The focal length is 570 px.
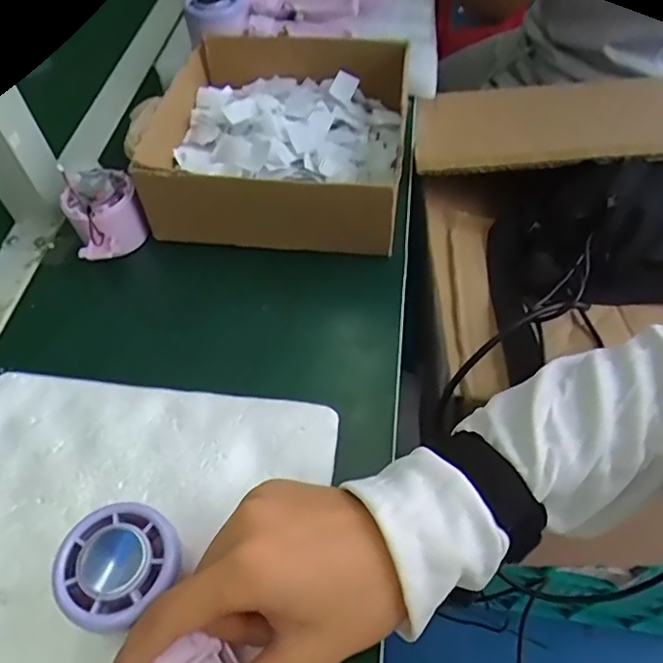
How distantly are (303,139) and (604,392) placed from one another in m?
0.30

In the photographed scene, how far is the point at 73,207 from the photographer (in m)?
0.43

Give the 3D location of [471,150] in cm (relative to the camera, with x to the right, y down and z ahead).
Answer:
(13.7, -17.7, 55.8)

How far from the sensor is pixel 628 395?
0.955 ft

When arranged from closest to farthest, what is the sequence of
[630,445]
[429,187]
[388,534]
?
1. [388,534]
2. [630,445]
3. [429,187]

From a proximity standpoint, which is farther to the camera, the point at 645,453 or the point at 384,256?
the point at 384,256

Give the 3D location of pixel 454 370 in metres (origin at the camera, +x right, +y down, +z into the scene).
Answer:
(0.086, 0.027, 0.398)

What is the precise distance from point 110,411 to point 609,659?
0.89 m

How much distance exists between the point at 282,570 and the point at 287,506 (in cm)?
3.2

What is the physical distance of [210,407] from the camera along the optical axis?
370 millimetres

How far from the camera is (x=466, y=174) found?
19.00 inches

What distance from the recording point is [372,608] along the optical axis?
0.24 meters

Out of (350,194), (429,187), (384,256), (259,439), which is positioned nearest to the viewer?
(259,439)

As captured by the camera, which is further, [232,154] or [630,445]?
[232,154]

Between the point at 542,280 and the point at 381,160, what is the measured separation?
0.16 metres

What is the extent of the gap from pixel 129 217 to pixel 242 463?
0.725 feet

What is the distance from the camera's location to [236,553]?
237 mm

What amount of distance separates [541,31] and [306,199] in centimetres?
53.6

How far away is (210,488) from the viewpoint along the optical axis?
33.4cm

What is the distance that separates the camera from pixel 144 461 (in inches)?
13.71

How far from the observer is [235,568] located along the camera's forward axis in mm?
234

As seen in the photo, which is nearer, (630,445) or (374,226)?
(630,445)

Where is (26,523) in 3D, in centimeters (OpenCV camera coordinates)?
(-17.6, 11.1, 33.0)
